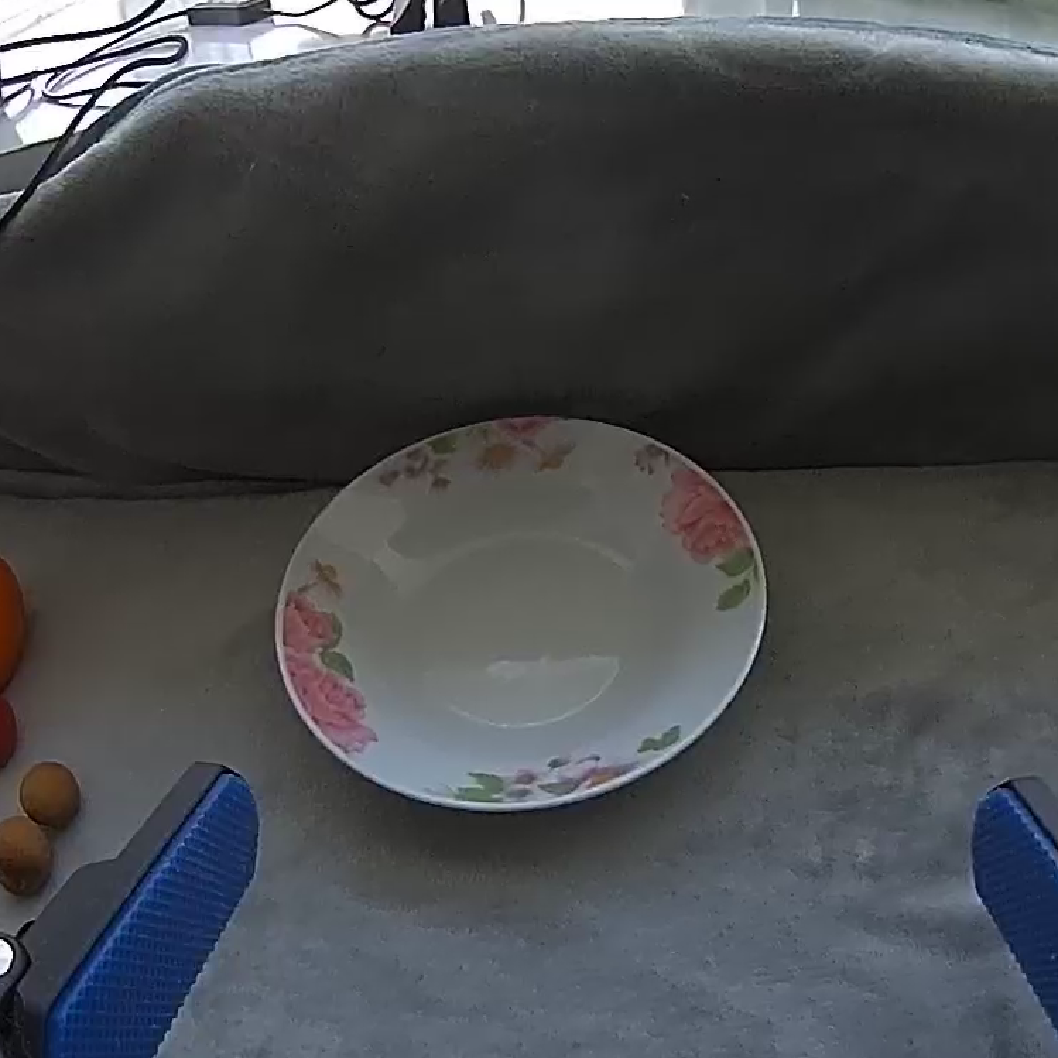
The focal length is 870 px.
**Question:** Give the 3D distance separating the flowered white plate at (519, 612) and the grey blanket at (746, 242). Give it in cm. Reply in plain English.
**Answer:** Approximately 16.5 cm.

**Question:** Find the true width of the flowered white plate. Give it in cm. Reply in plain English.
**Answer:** I'd estimate 17.7 cm.

